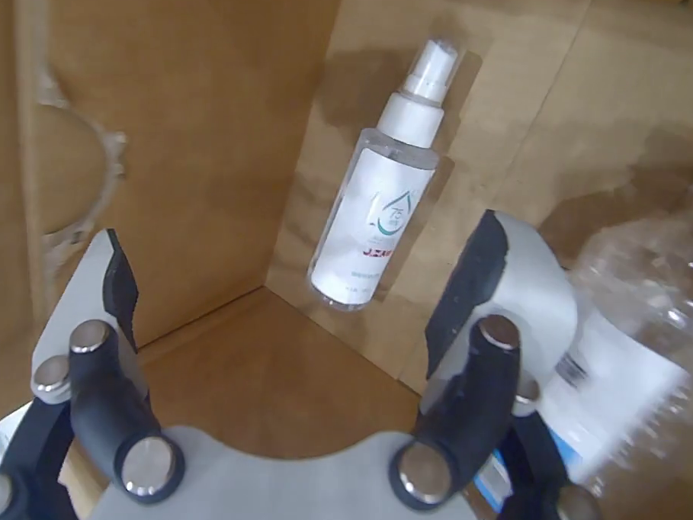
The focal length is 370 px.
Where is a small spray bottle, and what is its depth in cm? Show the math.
Position in the image: (391, 166)
Endpoints: (324, 301), (451, 44)
Span in pixels = √((451 - 324)² + (301 - 44)²) = 287 px
Physical span ≈ 13.2 cm
Distance from the camera = focal length × physical span / span in pixels = 370 × 13.2 / 287 = 17.0 cm
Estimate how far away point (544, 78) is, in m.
0.144
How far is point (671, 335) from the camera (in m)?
0.135
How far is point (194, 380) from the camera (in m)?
0.194
